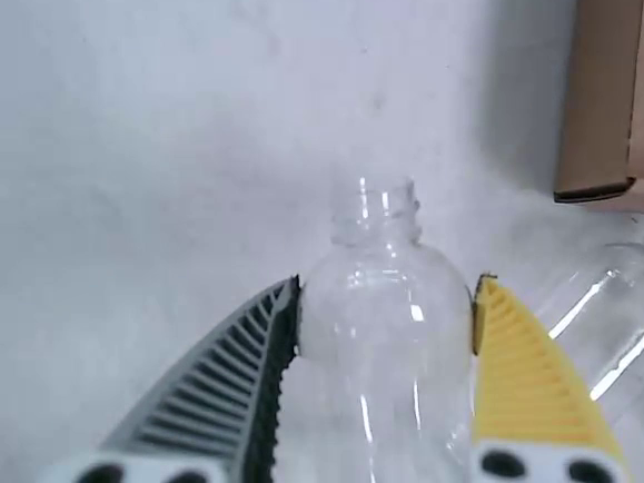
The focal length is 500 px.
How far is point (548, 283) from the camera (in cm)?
19.5
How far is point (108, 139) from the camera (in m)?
0.201
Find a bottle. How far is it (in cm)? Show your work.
Pixel: (386, 322)
Opposite edges: (299, 331), (470, 329)
Apparent size = √((470 − 299)² + (331 − 329)²) = 171 px
Physical size ≈ 4.0 cm
Depth = focal length × physical size / apparent size = 500 × 4.0 / 171 = 11.7 cm
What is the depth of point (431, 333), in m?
0.113
